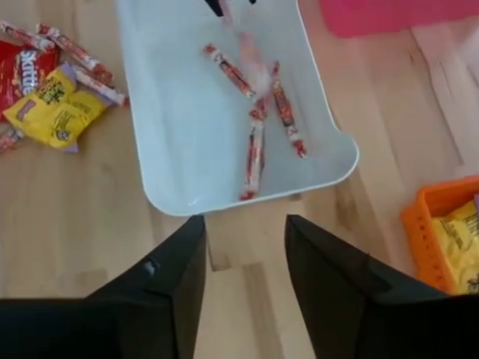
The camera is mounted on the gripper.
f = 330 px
In the pointing direction, the distance still to close between the jaws and the yellow candy packet at (55, 113) is 18 cm.
With respect to the fingers, the orange bin at (442, 197) is located on the right.
The side of the gripper that the white bin at (190, 108) is on is the left.
Relative to the jaws, the side-to-side position of the yellow candy packet at (55, 113) is 15 cm left.
Going by the hand-eye camera, the hand must shift toward the white bin at (190, 108) up.
Looking through the camera, the white bin at (190, 108) is about 30 cm away.
